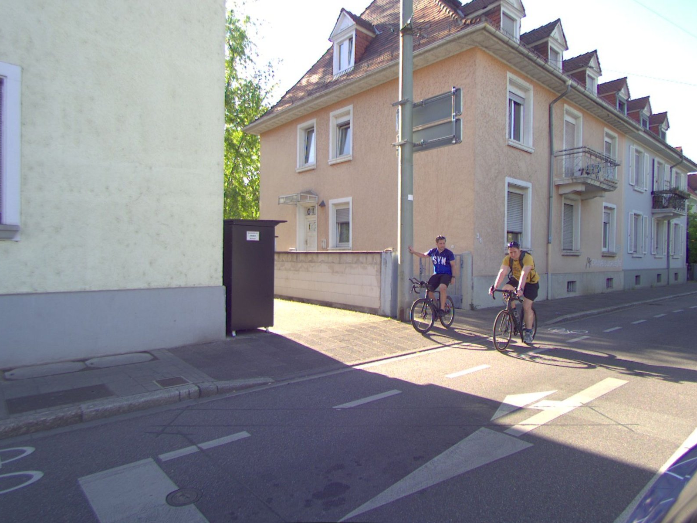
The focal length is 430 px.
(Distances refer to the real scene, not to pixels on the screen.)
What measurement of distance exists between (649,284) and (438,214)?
54.0 ft

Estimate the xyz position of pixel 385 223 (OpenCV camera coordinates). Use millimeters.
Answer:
(1249, -1248, 14754)

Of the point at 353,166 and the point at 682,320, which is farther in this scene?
the point at 353,166

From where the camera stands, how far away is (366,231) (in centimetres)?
1545

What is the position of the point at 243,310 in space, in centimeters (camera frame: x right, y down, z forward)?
(-182, 82, 739)

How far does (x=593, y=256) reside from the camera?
18202mm

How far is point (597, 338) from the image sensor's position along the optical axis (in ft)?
28.0

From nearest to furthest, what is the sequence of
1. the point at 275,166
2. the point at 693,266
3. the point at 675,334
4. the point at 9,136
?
the point at 9,136
the point at 675,334
the point at 275,166
the point at 693,266

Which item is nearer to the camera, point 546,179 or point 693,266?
point 546,179

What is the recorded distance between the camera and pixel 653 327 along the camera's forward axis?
10144 mm

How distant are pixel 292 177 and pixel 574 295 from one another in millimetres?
11998

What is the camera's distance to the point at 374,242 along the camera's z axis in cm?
1517

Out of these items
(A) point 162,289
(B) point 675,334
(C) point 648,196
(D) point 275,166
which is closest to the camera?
(A) point 162,289

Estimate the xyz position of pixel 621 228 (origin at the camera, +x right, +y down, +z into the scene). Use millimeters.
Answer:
(12546, -1454, 20419)

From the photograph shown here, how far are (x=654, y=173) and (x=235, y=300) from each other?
25229mm

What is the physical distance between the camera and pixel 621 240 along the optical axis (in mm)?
20464

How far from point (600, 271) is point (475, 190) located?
9640mm

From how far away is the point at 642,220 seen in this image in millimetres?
23051

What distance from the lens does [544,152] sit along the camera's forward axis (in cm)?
1501

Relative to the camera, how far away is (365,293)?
10.6 meters

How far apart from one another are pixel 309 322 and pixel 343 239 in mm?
8509

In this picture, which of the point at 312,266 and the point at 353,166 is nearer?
the point at 312,266

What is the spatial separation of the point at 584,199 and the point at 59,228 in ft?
58.4
